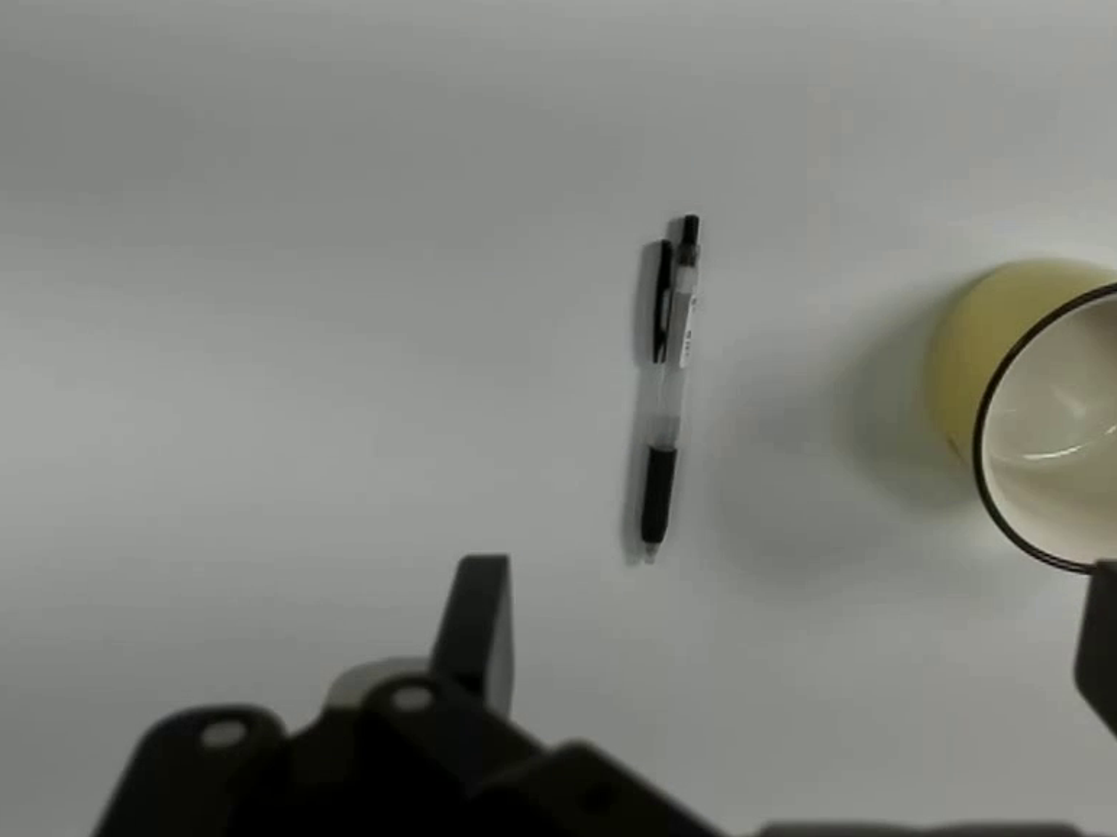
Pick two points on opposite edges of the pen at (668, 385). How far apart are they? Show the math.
Real span: about 14.1 cm
Endpoints: (652, 561), (685, 216)
Span in pixels = sqrt((685 - 652)^2 + (561 - 216)^2) = 347 px
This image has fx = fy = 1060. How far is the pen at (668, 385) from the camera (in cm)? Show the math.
Distance from the camera = focal length * real span / span in pixels = 1060 * 14.1 / 347 = 43.1 cm
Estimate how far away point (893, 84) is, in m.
0.380
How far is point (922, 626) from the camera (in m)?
0.454
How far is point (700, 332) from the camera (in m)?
0.413
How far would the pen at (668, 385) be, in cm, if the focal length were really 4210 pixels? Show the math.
Distance from the camera = focal length * real span / span in pixels = 4210 * 14.1 / 347 = 171.1 cm
